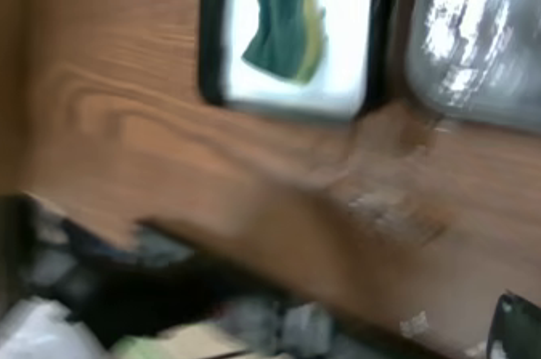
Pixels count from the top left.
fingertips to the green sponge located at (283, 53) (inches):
14.1
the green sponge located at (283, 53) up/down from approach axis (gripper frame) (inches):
down 2.2
